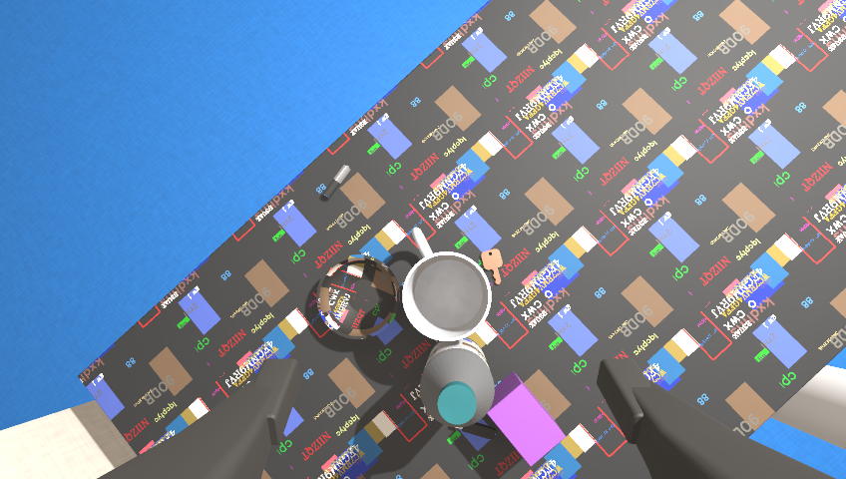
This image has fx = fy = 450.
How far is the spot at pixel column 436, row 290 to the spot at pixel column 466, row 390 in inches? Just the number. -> 7.3
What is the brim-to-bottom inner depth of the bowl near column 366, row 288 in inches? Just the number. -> 1.1
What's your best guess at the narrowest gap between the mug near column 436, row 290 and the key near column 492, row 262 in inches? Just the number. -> 0.4
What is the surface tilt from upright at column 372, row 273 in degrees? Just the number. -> 58
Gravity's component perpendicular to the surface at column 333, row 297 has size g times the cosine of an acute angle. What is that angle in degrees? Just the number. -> 38
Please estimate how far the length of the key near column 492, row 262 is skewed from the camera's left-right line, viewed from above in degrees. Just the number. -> 76
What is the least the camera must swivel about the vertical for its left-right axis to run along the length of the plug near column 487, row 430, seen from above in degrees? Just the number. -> 15
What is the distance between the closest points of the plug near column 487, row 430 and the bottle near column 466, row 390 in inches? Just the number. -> 1.0
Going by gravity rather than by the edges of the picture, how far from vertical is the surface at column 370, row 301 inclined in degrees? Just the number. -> 89
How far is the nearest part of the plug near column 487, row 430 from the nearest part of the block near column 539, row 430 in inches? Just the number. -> 0.5
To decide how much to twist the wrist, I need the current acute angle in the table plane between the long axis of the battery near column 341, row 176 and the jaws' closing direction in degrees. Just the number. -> 54
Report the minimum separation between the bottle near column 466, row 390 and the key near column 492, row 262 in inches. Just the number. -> 2.8
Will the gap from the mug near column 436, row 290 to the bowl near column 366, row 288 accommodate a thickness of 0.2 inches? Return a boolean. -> true
